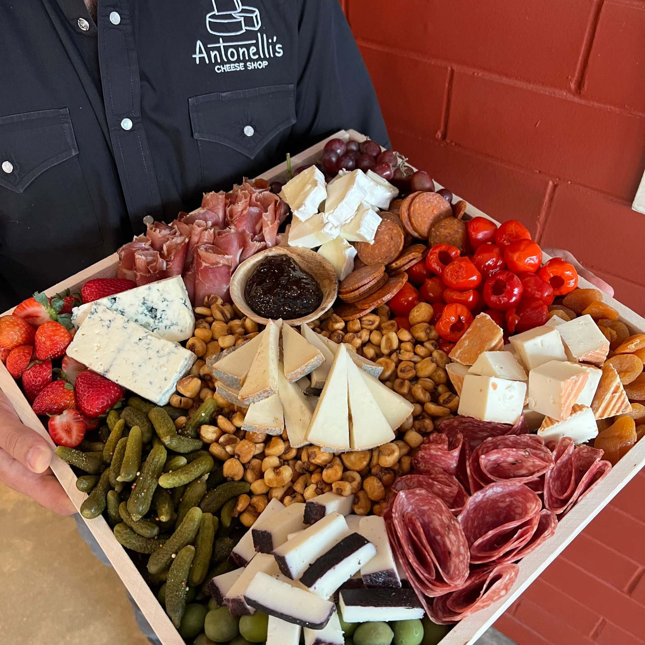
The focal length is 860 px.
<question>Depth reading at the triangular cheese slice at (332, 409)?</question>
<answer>53.0 cm</answer>
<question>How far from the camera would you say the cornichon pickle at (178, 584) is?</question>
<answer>48.7 cm</answer>
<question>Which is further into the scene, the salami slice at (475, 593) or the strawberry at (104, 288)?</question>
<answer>the strawberry</answer>
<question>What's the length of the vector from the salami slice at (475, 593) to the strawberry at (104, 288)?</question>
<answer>31.8 cm</answer>
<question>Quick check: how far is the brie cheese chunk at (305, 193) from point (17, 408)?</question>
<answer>25.1 cm</answer>
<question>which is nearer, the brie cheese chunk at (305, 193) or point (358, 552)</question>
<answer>point (358, 552)</answer>
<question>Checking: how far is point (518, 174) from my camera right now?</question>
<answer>77.8 cm</answer>
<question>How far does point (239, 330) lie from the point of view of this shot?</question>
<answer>59.3 cm</answer>
